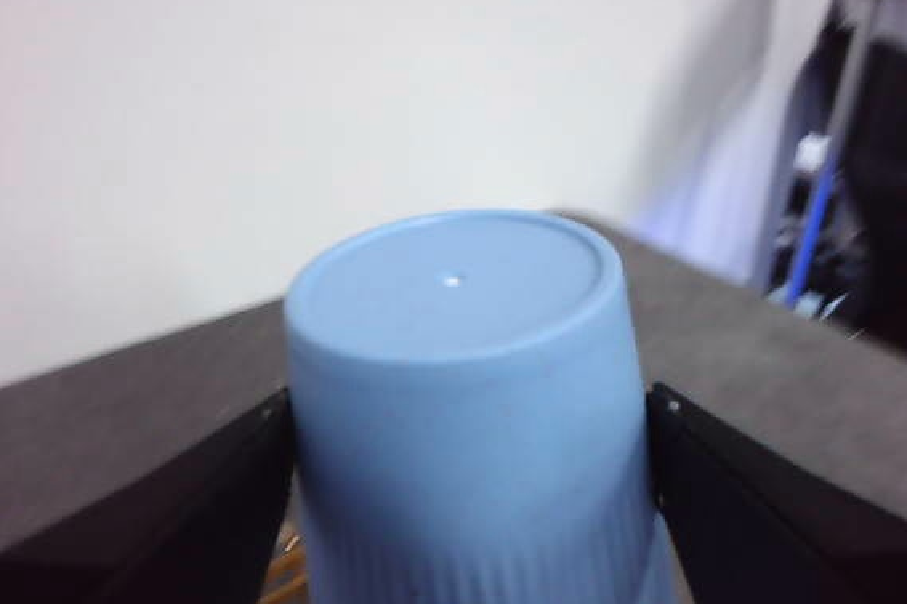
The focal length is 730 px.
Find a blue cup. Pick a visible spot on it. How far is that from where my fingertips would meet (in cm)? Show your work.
Where the fingertips would meet: pixel (471, 410), depth ≈ 13.3 cm
Blue cup: pixel (479, 511), depth ≈ 10.2 cm
Ahead = object depth - fingertip depth = 10.2 - 13.3 = -3.1 cm
Right of the fingertips ≈ 0.1 cm
Down from the fingertips ≈ 0.8 cm
Distance = sqrt(ahead^2 + right^2 + down^2) = sqrt((-3.1)^2 + 0.1^2 + 0.8^2) = 3.2 cm
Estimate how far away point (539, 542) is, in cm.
10.5
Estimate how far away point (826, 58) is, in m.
1.242
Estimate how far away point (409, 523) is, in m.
0.104
